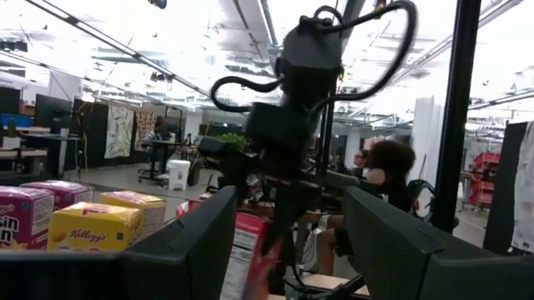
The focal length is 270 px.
**can u tell if the pink Raisin Bran box at (27, 203) is left or right of gripper
(A) left (B) right**
A

**hmm, the yellow box at (92, 226)... left of my hand or right?
(A) left (B) right**
A

**For this image, determine the depth of the pink Raisin Bran box at (27, 203).
(A) 11.3 centimetres (B) 28.8 centimetres (C) 7.1 centimetres (D) 18.1 centimetres**
B

